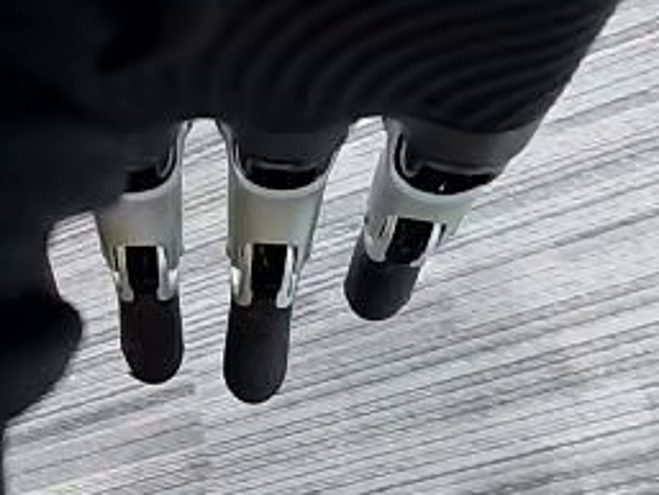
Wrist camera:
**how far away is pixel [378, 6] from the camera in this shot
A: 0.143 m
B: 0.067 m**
B: 0.067 m

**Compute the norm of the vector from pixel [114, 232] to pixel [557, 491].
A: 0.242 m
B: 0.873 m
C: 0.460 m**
C: 0.460 m

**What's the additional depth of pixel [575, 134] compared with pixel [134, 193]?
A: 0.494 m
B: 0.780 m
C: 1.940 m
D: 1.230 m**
A: 0.494 m

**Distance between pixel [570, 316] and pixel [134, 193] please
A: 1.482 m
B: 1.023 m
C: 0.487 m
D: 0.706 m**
C: 0.487 m

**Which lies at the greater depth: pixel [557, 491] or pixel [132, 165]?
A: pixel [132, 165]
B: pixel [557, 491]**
B: pixel [557, 491]

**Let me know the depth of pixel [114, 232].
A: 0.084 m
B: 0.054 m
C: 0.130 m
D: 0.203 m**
C: 0.130 m

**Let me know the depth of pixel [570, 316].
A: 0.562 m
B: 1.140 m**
A: 0.562 m

